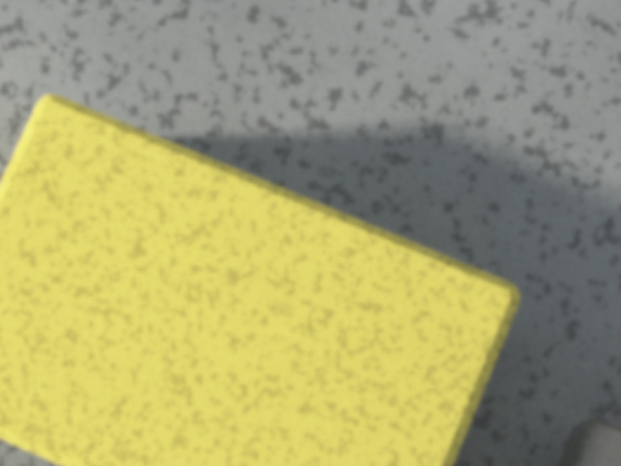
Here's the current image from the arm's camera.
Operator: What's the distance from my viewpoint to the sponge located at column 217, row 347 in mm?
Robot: 320
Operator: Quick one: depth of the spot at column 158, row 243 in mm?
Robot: 324
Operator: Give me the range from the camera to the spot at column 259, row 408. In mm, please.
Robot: 318
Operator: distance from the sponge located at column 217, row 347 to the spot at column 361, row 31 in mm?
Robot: 88
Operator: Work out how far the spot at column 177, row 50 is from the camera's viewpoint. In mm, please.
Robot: 372
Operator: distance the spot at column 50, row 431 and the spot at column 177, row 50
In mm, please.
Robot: 96
